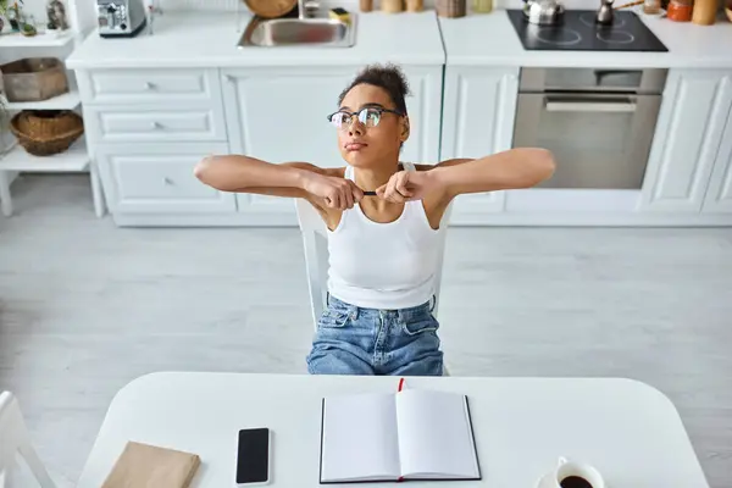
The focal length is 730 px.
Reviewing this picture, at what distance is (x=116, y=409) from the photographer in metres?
1.38

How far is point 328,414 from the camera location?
136 cm

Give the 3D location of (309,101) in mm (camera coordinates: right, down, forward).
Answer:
(-222, -555, 2855)

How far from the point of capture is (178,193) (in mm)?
3082

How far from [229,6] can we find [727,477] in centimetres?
256

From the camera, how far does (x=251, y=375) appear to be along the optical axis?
1.46 m

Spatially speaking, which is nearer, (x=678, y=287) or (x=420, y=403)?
(x=420, y=403)

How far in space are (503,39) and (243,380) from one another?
1.94 meters

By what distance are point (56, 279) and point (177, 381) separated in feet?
5.51

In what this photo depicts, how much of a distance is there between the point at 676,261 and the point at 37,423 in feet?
8.02

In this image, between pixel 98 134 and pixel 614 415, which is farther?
pixel 98 134

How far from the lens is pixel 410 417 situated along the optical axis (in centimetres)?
132

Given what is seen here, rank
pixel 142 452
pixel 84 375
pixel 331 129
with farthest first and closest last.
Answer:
pixel 331 129, pixel 84 375, pixel 142 452

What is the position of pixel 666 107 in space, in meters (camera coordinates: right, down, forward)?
(1.16, -0.53, 2.83)

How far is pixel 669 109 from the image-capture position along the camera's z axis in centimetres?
283

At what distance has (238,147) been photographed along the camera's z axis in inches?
117

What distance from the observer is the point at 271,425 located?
1.35 metres

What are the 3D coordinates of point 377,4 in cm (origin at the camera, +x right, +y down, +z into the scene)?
(5, -105, 319)

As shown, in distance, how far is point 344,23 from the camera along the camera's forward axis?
3.04 meters

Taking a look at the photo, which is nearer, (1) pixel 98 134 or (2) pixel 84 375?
(2) pixel 84 375

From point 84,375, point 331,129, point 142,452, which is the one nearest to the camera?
point 142,452

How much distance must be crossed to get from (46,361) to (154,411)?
1.32m

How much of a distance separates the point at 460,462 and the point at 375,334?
45 centimetres
